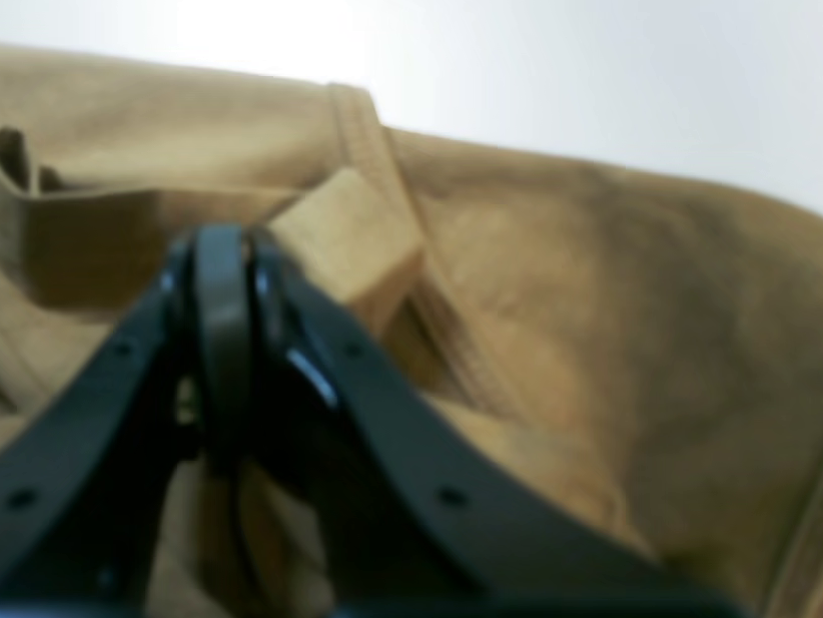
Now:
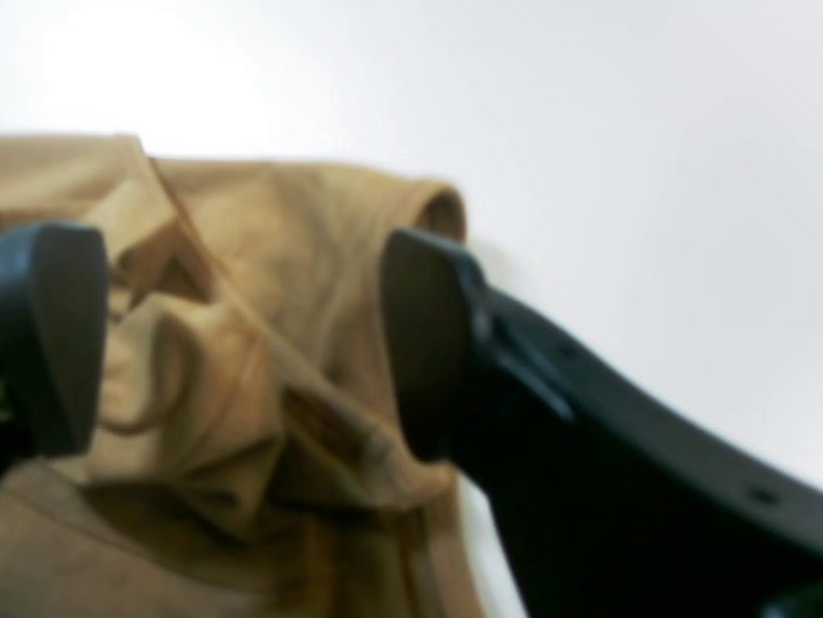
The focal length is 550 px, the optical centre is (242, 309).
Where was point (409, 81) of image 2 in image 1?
out of view
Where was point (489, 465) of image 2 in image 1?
on the gripper
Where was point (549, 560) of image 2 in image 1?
on the gripper
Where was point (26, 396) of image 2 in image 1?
on the gripper
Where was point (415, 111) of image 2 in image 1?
out of view
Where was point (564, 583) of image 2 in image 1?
on the gripper
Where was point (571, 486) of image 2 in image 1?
on the gripper
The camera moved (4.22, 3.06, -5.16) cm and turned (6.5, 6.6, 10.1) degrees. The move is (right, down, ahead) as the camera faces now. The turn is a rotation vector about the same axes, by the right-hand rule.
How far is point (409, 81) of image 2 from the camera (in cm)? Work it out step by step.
Match in image 1: out of view, so can't triangulate
Depth by eye ≈ 17.6 cm
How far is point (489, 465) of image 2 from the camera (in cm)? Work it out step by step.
Match in image 1: it moves with the camera, so can't triangulate
Depth by eye ≈ 7.8 cm
